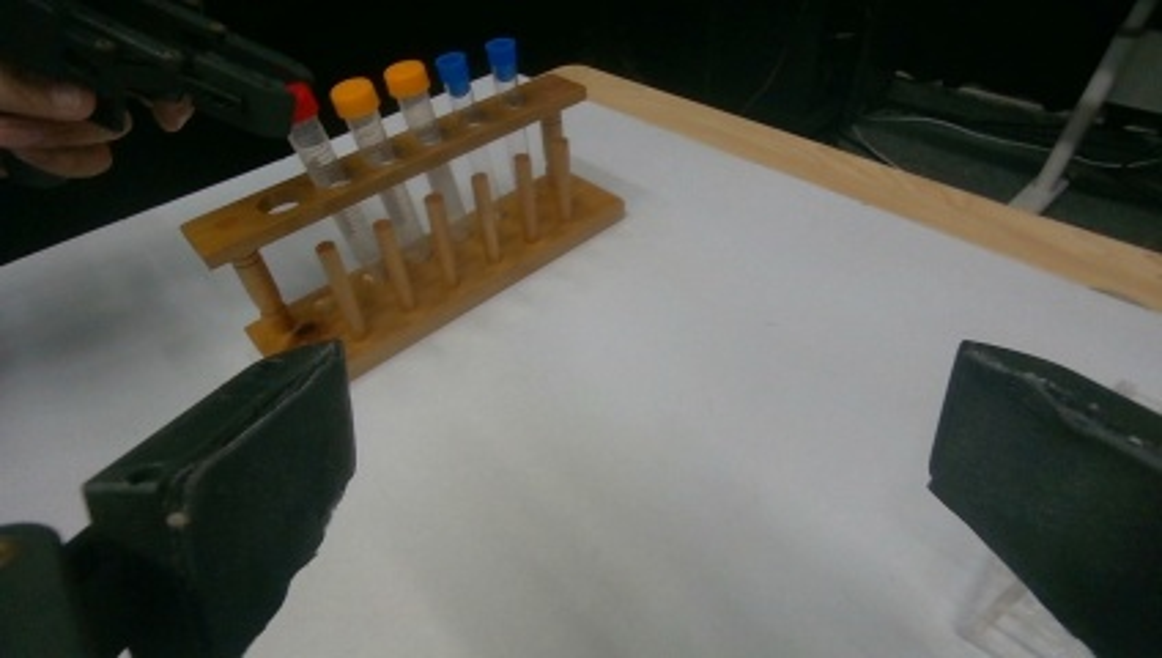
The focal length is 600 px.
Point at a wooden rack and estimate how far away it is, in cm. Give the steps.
Position in the image: (376, 308)
Edge pixels: (255, 305), (572, 175)
Span in the image = √((572 − 255)² + (305 − 175)²) = 343 px
Physical span ≈ 19.4 cm
Distance from the camera = focal length × physical span / span in the image = 600 × 19.4 / 343 = 33.9 cm
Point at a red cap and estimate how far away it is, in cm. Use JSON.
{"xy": [300, 89], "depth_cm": 27.5}
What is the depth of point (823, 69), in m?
1.530
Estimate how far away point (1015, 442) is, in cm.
7.3
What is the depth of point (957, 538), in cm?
24.0
